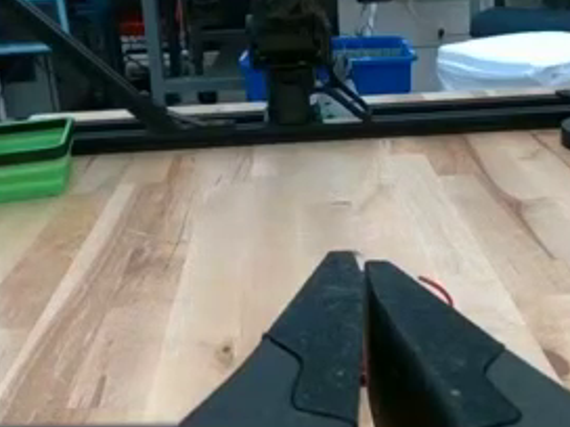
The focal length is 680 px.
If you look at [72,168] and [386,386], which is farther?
[72,168]

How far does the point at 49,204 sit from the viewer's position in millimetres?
632

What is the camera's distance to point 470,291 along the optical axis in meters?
0.450

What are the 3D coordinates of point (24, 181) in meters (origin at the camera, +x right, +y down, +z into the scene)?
(-0.244, -0.031, 0.638)

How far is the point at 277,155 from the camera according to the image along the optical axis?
0.716 m

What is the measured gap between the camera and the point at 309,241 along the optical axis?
1.740 ft

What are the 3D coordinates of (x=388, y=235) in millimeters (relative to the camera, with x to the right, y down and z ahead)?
(82, 17, 534)

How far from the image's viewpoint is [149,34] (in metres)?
2.612

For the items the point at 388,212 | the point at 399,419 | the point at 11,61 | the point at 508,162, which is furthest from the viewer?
the point at 11,61

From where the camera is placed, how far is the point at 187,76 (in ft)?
9.323

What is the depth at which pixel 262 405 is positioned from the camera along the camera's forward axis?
0.204 feet

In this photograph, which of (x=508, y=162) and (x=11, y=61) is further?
(x=11, y=61)

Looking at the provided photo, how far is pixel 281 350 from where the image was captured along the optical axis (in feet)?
0.240

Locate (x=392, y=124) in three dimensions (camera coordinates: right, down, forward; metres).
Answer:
(0.121, -0.100, 0.751)

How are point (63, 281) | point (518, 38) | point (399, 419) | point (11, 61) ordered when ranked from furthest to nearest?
1. point (11, 61)
2. point (518, 38)
3. point (63, 281)
4. point (399, 419)

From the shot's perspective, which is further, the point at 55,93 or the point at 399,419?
the point at 55,93

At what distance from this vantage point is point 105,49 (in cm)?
262.4

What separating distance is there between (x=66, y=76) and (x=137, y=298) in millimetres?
2493

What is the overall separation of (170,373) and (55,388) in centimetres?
6.4

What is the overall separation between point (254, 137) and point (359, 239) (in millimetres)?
261

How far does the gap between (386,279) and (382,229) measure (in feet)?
1.488

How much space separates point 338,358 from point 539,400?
0.020 metres

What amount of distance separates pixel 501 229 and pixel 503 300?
4.24 inches
